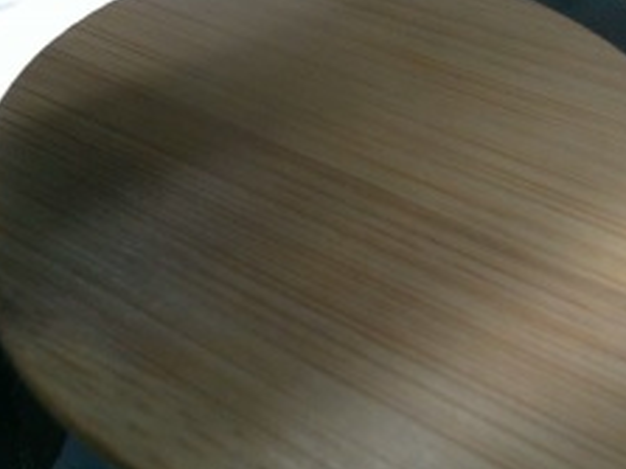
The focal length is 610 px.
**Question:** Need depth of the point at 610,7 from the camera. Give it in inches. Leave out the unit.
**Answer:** 11.3

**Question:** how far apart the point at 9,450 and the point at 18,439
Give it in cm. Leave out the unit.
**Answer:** 0.2

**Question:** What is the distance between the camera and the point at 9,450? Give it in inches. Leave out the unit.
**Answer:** 3.2

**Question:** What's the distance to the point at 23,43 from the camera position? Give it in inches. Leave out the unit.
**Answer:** 10.5

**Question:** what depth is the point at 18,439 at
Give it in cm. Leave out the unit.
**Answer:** 8.0

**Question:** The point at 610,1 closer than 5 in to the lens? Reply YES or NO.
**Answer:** NO

